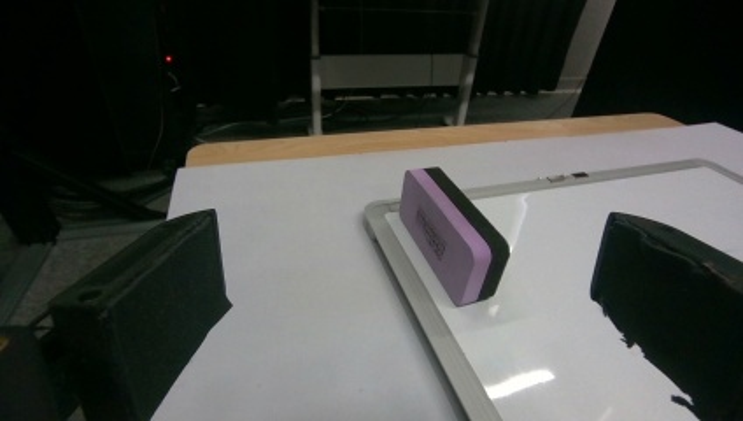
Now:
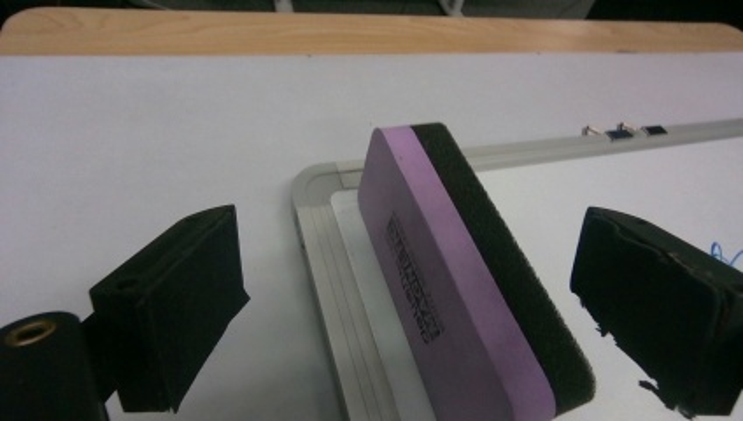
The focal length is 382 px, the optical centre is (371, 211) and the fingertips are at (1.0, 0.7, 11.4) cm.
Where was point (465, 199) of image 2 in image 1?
[452, 193]
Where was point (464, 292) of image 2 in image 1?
[451, 220]
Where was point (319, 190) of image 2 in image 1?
[378, 212]
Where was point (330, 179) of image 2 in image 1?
[383, 207]
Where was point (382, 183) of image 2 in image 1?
[412, 194]
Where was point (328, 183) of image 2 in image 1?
[382, 209]
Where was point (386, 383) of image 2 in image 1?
[423, 286]
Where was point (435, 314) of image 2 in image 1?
[442, 241]
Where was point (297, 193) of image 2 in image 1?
[367, 213]
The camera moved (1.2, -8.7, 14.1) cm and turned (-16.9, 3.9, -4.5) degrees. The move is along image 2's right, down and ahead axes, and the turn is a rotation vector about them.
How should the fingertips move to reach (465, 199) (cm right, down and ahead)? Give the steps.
Same point in image 1: (452, 193)
Lens distortion: small
Corrected for the turn = (452, 193) rotated by (16.9, -3.9, 4.5) degrees = (435, 82)
Disparity in y = 82 − 199 = -117 px
Pixels from centre = 82 − 211 = -129 px
Depth = (focal length × move down − pixels from centre × move ahead) / disparity = (382 × (-8.7) − (-129) × 14.1) / (-117) = (-3323.4 − (-1818.9)) / (-117) = -1504.5 / (-117) = 12.9 cm
Right of the camera = (x − centre x) × depth / focal length = (465 − 371) × 12.9 / 382 = 3.2 cm
Down from the camera = (y − centre y) × depth / focal length = (199 − 211) × 12.9 / 382 = -0.4 cm
From the fingertips = (right, down, depth) − fingertips = (3.2, -0.4, 12.9) − (1.0, 0.7, 11.4) = (2.2, -1.1, 1.5) cm
Between the fingers? no
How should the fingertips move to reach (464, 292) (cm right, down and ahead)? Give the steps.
Same point in image 1: (451, 220)
Lens distortion: small
Corrected for the turn = (451, 220) rotated by (16.9, -3.9, 4.5) degrees = (430, 111)
Disparity in y = 111 − 292 = -181 px
Pixels from centre = 111 − 211 = -100 px
Depth = (focal length × move down − pixels from centre × move ahead) / disparity = (382 × (-8.7) − (-100) × 14.1) / (-181) = (-3323.4 − (-1410)) / (-181) = -1913.4 / (-181) = 10.6 cm
Right of the camera = (x − centre x) × depth / focal length = (464 − 371) × 10.6 / 382 = 2.6 cm
Down from the camera = (y − centre y) × depth / focal length = (292 − 211) × 10.6 / 382 = 2.2 cm
From the fingertips = (right, down, depth) − fingertips = (2.6, 2.2, 10.6) − (1.0, 0.7, 11.4) = (1.6, 1.5, -0.8) cm
Between the fingers? maybe
